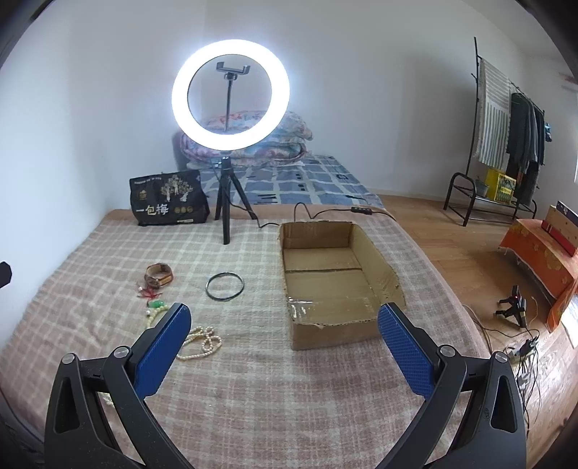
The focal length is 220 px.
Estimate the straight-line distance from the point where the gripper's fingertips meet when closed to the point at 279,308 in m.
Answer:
0.227

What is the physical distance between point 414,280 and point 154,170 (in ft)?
3.700

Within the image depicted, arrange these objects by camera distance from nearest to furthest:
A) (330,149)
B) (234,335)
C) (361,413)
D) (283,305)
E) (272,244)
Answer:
(361,413), (234,335), (283,305), (272,244), (330,149)

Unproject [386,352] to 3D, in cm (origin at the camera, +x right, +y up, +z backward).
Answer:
(14.7, -16.2, -26.7)

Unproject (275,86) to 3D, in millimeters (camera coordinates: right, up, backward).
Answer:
(-18, 311, -373)

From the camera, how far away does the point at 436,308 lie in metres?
0.324

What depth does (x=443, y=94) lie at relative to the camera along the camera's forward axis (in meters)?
1.256

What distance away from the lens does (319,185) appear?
3.048 ft

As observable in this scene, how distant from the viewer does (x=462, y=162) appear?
1562mm

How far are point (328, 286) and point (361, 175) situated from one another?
157.9 centimetres

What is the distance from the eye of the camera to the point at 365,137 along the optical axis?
1.550 metres

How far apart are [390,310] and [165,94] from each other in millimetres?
1309

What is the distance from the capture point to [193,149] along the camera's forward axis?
110.1cm

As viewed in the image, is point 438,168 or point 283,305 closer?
point 283,305

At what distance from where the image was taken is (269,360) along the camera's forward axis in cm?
26.4

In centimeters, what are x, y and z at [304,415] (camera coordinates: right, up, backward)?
(2.4, -20.3, -19.7)

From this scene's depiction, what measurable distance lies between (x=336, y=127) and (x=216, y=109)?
0.915 m

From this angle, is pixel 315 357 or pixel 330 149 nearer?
pixel 315 357

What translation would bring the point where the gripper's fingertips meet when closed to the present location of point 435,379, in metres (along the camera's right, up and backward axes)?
(0.051, -0.011, 0.077)

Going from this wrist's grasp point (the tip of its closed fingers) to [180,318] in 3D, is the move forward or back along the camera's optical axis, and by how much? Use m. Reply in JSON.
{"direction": "back", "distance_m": 0.036}

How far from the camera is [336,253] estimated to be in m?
0.466

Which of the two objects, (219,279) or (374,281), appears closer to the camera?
(374,281)

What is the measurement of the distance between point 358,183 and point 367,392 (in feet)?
3.116

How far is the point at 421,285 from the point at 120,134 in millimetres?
1052

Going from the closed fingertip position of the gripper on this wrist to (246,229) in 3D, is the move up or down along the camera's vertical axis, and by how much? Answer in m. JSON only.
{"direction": "up", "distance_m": 0.064}

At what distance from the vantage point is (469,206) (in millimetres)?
1268

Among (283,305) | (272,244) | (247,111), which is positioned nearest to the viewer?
(283,305)
